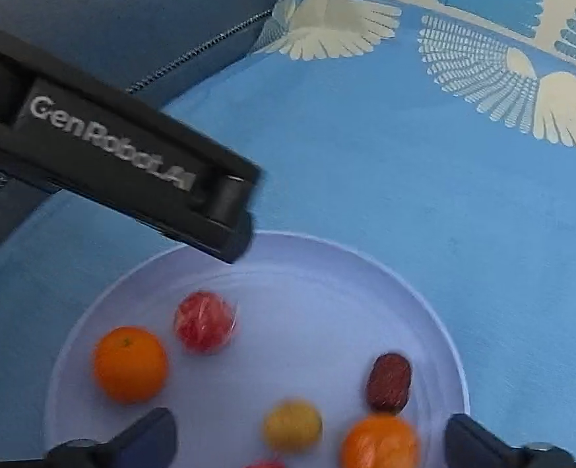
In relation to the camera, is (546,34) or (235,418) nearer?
(235,418)

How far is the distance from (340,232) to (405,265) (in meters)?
0.049

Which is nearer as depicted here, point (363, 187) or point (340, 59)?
point (363, 187)

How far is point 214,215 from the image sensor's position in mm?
93

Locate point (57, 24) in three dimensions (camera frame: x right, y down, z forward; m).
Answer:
(-0.171, -0.161, 0.317)

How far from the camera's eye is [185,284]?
0.274 metres

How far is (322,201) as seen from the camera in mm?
344

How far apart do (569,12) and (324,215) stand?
1.238 feet

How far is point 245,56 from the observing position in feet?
1.683

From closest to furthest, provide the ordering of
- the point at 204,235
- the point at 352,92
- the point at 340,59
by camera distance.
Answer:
the point at 204,235
the point at 352,92
the point at 340,59

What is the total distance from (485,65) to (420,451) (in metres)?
0.430

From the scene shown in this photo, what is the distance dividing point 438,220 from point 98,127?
0.285 m

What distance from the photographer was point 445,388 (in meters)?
0.218

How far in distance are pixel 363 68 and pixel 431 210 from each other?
0.217m

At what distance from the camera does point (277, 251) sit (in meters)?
0.283

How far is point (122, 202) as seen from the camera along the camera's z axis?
0.084 metres

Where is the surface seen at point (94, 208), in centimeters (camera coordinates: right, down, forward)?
(-13.8, -2.1, 33.4)

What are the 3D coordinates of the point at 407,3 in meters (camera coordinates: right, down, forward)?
(0.134, -0.273, 0.521)

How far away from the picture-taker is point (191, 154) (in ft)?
0.297

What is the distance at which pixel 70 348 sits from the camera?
23.0cm

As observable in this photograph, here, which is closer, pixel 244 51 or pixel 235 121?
pixel 235 121

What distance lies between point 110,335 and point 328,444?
11.9 centimetres

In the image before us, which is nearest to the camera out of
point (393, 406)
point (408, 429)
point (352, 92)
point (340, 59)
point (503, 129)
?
point (408, 429)
